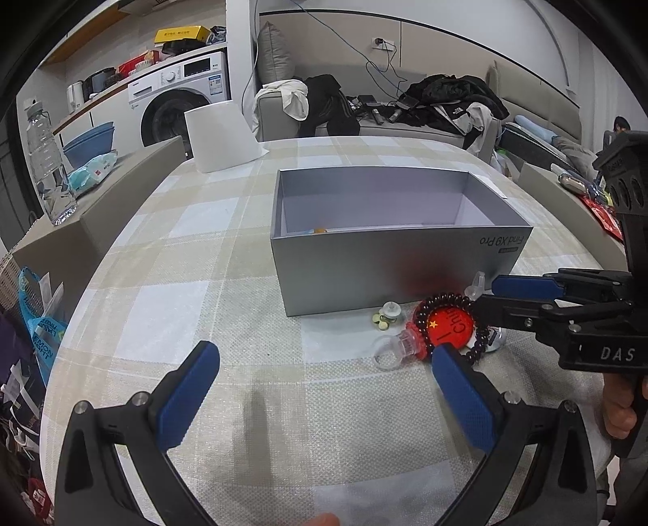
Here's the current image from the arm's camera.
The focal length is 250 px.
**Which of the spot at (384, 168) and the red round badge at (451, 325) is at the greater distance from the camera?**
spot at (384, 168)

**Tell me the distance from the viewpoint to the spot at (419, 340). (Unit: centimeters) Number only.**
12.7

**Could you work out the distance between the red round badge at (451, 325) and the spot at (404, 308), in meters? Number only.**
0.036

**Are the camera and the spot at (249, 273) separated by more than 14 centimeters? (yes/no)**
yes

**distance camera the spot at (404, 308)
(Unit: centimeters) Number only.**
16.7

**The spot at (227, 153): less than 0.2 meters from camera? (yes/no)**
no

